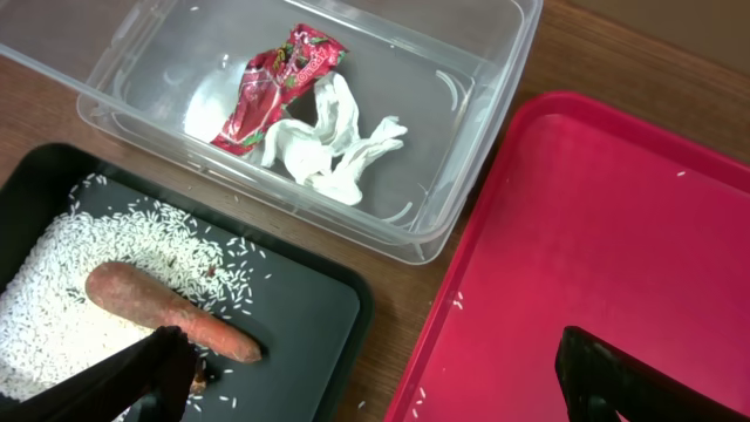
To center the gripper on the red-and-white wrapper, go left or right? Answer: left
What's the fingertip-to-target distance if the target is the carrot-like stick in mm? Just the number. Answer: 217
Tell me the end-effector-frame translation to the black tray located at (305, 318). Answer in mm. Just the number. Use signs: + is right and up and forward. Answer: (-52, -124, 149)
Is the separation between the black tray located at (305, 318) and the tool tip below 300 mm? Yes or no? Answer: yes
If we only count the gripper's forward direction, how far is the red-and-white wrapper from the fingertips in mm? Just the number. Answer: 234
